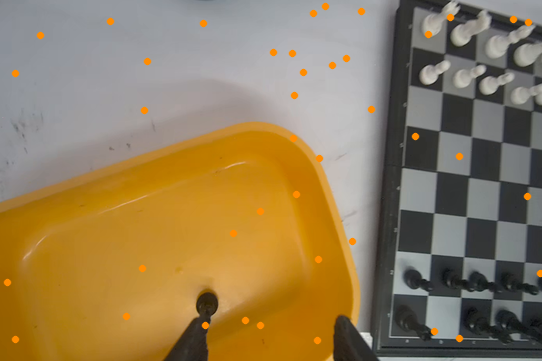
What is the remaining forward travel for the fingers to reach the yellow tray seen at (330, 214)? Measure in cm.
I'd say 9.2 centimeters.

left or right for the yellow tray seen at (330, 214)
right

